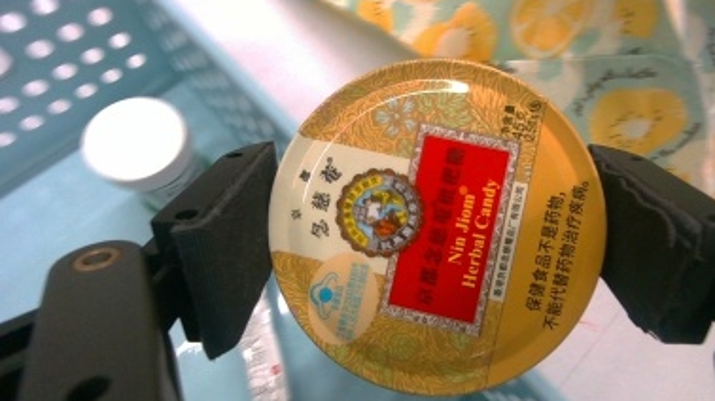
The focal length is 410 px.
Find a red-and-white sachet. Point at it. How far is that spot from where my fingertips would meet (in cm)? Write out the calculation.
Where the fingertips would meet: pixel (419, 190), depth ≈ 10.8 cm
Red-and-white sachet: pixel (269, 386), depth ≈ 18.0 cm
Ahead = object depth − fingertip depth = 18.0 − 10.8 = 7.2 cm
Right of the fingertips ≈ -6.3 cm
Down from the fingertips ≈ 8.3 cm
Total distance = √(ahead² + right² + down²) = √(7.2² + (-6.3)² + 8.3²) = 12.7 cm
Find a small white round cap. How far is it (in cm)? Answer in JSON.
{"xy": [137, 144], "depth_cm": 17.4}
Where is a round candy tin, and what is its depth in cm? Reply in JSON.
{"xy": [435, 226], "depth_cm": 7.8}
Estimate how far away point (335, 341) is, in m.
0.08
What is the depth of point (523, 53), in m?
0.24
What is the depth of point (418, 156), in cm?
7.9
